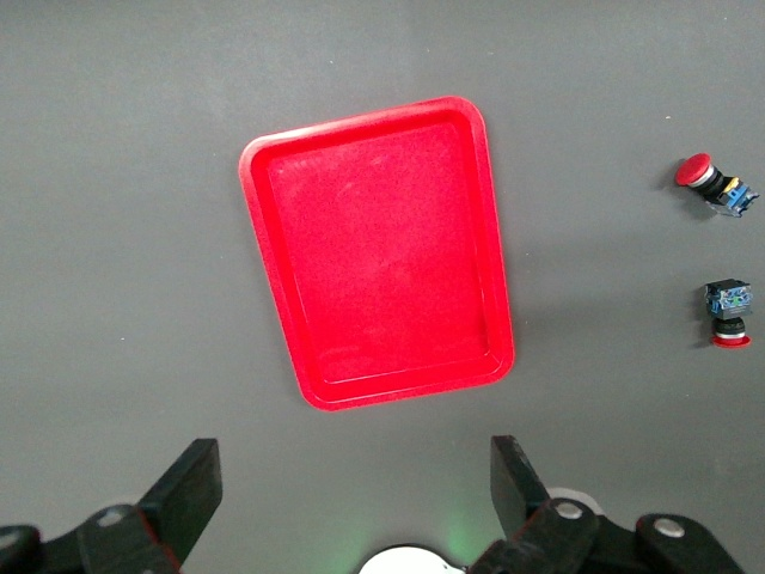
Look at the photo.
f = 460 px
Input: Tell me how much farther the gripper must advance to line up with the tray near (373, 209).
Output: 14.9in
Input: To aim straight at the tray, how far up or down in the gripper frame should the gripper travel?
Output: Up by 4.9in
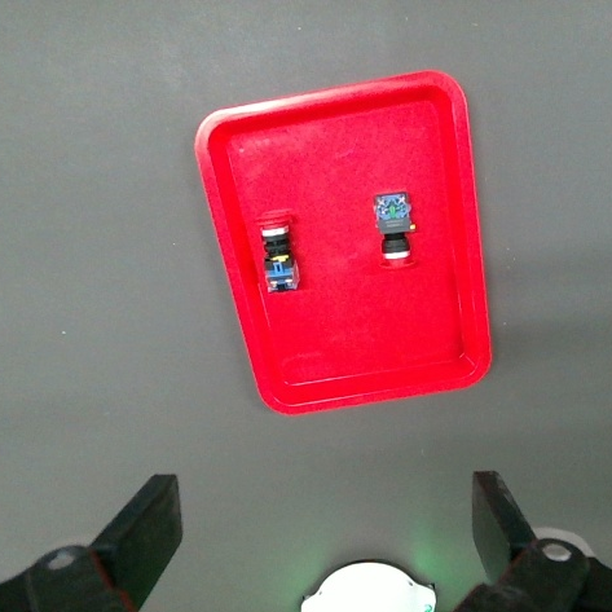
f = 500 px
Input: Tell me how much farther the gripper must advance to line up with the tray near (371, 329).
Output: 16.3in
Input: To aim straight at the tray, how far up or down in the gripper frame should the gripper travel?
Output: Up by 0.4in
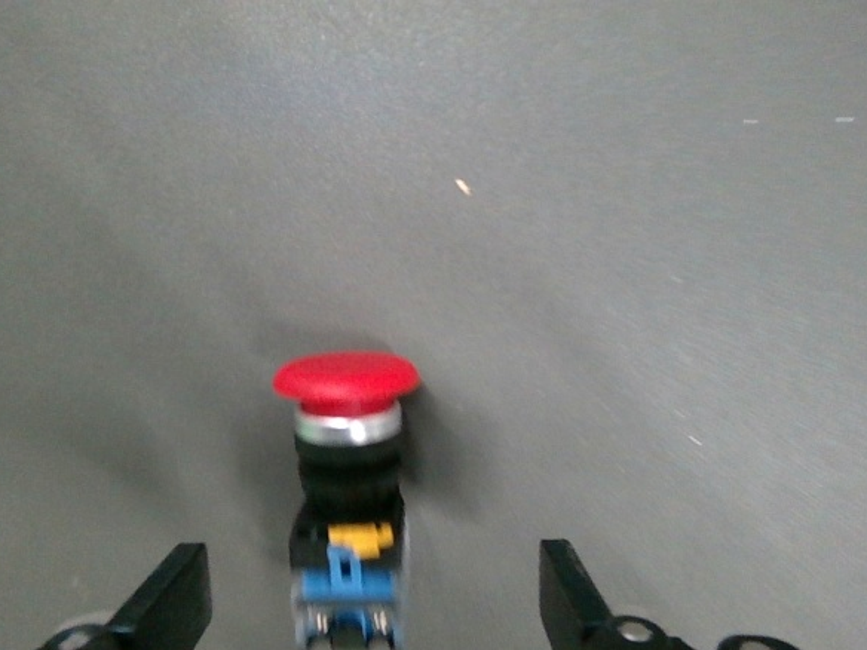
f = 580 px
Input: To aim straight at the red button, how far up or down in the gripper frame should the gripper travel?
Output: Up by 2.3in
